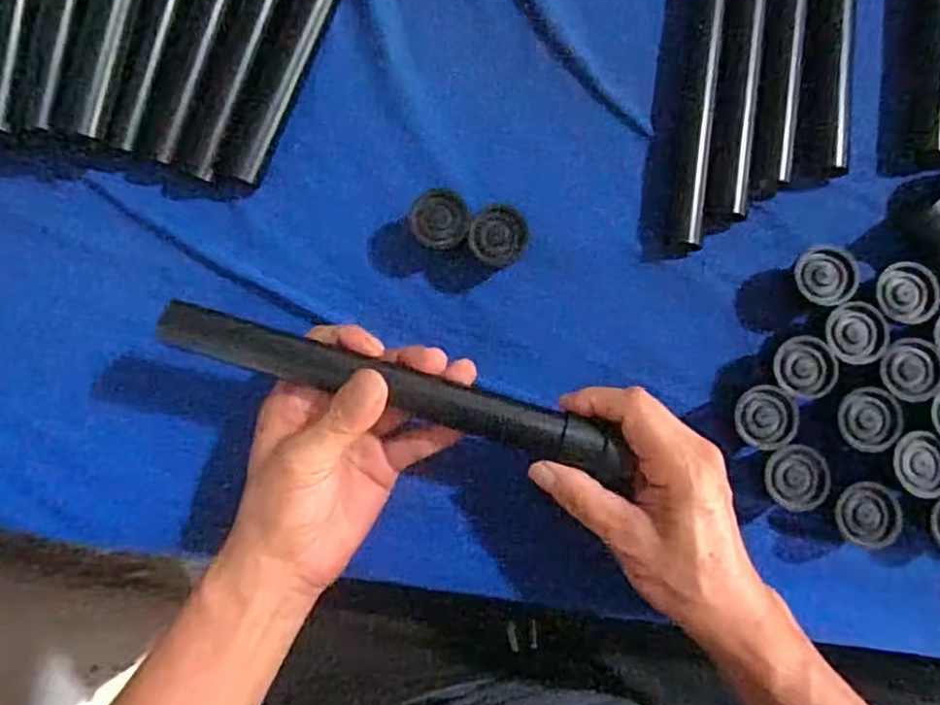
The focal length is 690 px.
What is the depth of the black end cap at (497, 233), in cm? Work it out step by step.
Edge pixels: (497, 204), (497, 271)
Actual size ≈ 4.1 cm
Size in pixels = 271 - 204 = 67 px
Depth = focal length · actual size / size in pixels = 690 · 4.1 / 67 = 42.2 cm
